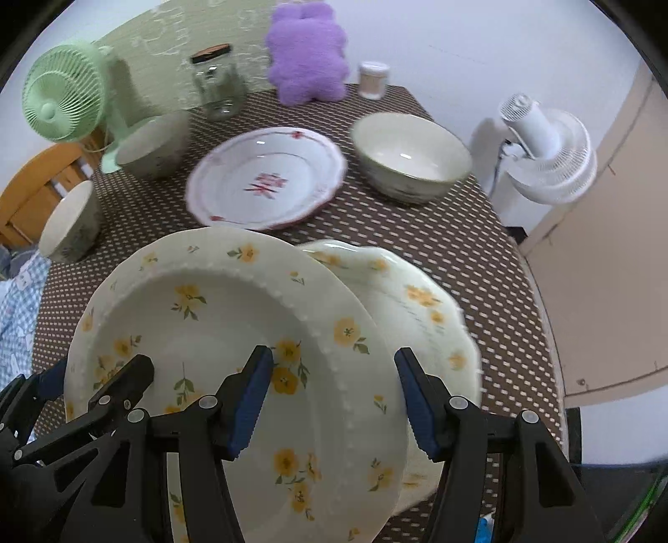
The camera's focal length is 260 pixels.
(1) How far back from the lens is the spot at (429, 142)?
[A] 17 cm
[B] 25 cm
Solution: [B] 25 cm
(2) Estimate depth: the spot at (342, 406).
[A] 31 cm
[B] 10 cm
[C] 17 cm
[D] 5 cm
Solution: [B] 10 cm
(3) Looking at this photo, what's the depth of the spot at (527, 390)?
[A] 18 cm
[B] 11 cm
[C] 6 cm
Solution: [A] 18 cm
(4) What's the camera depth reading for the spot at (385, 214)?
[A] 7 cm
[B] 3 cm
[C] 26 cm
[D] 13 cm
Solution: [C] 26 cm
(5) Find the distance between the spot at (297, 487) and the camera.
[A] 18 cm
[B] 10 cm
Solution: [B] 10 cm
